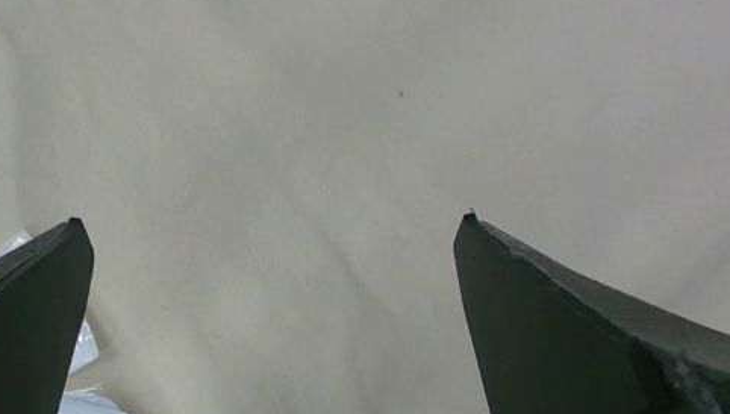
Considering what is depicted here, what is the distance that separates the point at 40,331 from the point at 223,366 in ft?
0.506

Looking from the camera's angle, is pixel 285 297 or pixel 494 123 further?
pixel 494 123

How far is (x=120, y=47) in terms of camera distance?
27.0 centimetres

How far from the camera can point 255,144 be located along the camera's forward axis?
27.5cm

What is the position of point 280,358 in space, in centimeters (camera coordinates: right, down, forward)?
(-3.4, 6.0, 26.5)

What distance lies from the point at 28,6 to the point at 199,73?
0.268ft

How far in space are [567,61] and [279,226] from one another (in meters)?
0.152

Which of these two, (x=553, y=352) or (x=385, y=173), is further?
(x=385, y=173)

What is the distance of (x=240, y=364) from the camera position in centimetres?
26.1

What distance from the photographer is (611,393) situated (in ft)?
0.287

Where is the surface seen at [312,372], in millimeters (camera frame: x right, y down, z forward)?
(-22, 66, 267)

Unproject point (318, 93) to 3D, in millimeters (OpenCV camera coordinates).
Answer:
(-21, -50, 284)

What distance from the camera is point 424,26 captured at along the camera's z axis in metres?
0.298

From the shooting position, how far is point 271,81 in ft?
0.921

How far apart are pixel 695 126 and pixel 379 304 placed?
0.547ft

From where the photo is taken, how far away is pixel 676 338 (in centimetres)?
8.7

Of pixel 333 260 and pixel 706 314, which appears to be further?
pixel 706 314

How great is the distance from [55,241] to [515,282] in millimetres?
86

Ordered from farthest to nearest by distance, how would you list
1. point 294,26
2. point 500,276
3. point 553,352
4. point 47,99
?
point 294,26
point 47,99
point 500,276
point 553,352

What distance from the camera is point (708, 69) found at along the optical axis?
0.320m

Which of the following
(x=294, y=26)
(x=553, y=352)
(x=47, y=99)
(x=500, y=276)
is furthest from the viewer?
(x=294, y=26)

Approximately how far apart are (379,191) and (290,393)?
0.090 meters

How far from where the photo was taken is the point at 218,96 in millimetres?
276
